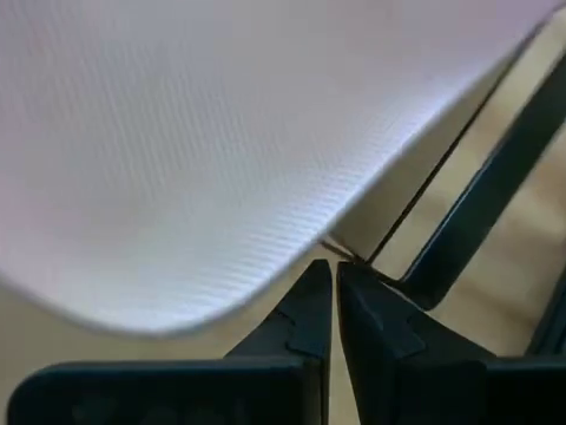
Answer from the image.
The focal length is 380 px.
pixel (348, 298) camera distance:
0.09 m
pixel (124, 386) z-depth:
0.04 m
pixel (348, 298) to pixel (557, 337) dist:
0.30 m
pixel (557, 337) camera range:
0.29 m
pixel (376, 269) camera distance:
0.28 m
